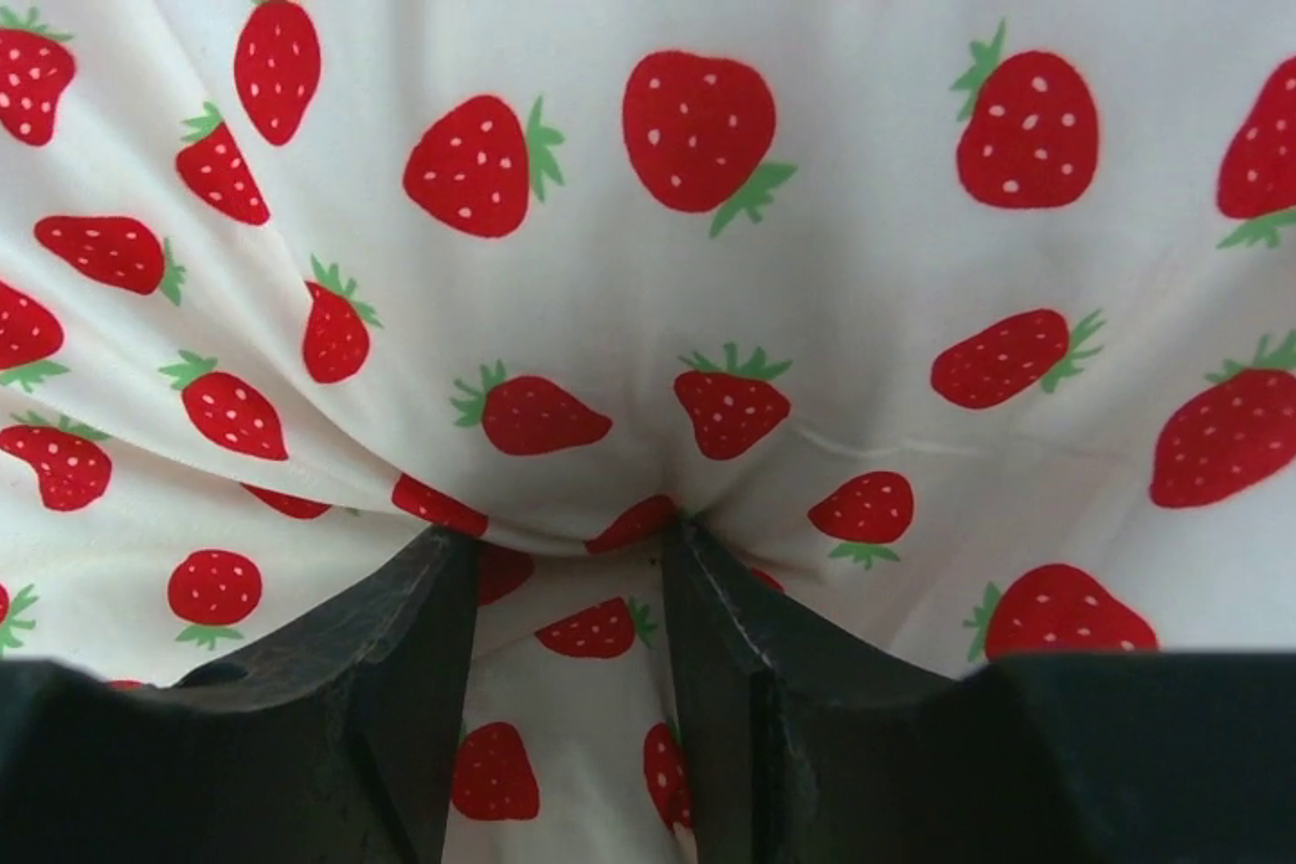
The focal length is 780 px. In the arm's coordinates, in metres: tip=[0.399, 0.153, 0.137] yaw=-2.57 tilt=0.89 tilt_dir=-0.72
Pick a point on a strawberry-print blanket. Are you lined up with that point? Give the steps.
Strawberry-print blanket: at (866, 278)
Going straight down, the gripper lands at: (568, 536)
Gap right in the image ~ 0.053 m
Gap up in the image ~ 0.042 m
Image right, in the arm's axes = (cos(yaw), sin(yaw)) = (cos(-2.57), sin(-2.57)) = (-0.841, -0.541)
Image up, in the arm's axes = (-sin(yaw), cos(yaw)) = (0.541, -0.841)
Move = gap right * image right + gap up * image up = 0.053 * (-0.841, -0.541) + 0.042 * (0.541, -0.841) = (-0.022, -0.064) m
New position = tip + move = (0.399, 0.153) + (-0.022, -0.064) = (0.377, 0.089) m
Distance to move = sqrt((-0.022)**2 + (-0.064)**2) = 0.068 m
Lined up (within 0.02 m)? 0.068 >= 0.02, so no
